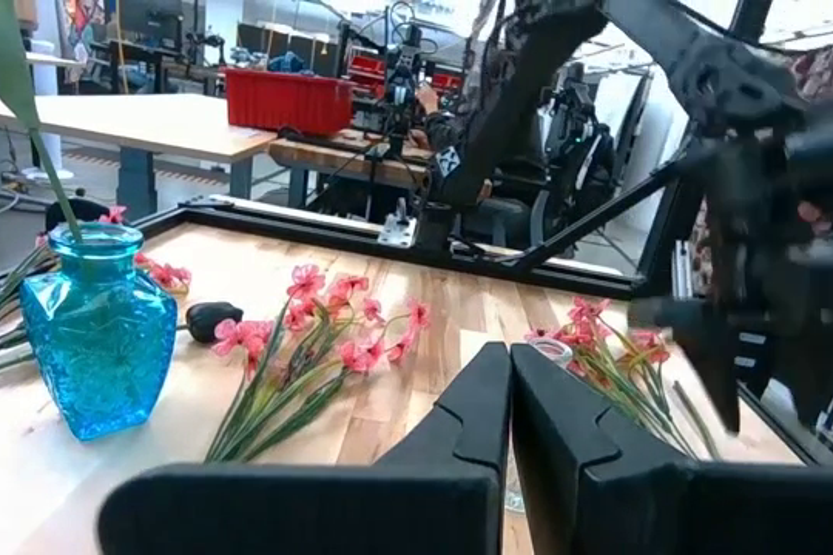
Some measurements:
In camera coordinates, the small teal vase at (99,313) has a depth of 29.3 centimetres.
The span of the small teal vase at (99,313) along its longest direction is 13.3 centimetres.
